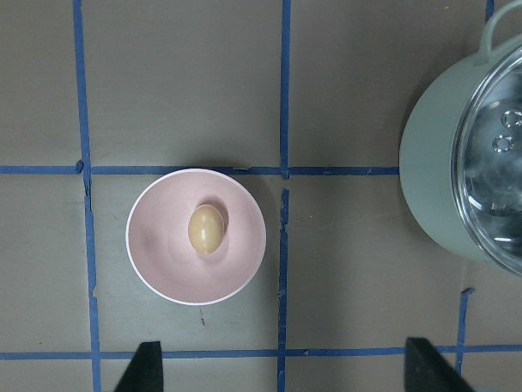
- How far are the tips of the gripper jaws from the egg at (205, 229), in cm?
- ~30.5 cm
